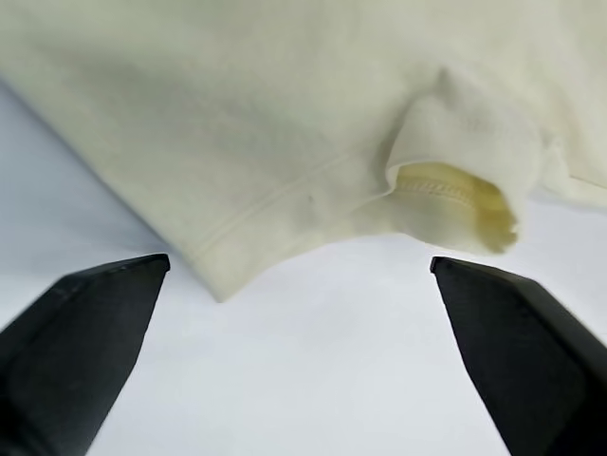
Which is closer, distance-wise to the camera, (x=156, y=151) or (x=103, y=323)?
(x=103, y=323)

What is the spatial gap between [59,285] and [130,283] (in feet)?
0.06

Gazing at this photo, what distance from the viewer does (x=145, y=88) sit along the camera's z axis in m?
0.08

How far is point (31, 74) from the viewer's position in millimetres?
73

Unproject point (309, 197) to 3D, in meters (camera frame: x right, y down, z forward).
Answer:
(0.002, -0.016, 0.095)

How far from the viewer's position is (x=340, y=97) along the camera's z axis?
8.9 centimetres

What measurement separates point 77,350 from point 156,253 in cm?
3.7

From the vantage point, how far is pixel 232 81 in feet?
0.28

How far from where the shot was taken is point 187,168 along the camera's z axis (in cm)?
9.3

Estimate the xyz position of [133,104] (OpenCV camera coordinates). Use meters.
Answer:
(-0.048, -0.039, 0.081)

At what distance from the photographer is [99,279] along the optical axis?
66 millimetres

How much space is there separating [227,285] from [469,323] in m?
0.08

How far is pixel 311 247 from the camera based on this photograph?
0.334 ft

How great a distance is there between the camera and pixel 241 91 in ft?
0.28

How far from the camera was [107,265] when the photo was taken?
0.247ft

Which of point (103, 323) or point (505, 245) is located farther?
point (505, 245)

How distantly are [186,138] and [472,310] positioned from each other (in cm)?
9.7

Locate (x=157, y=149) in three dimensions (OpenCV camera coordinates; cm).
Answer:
(-4.5, -2.9, 9.0)

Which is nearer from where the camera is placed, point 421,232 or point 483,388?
point 483,388

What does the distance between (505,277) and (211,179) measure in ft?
0.27
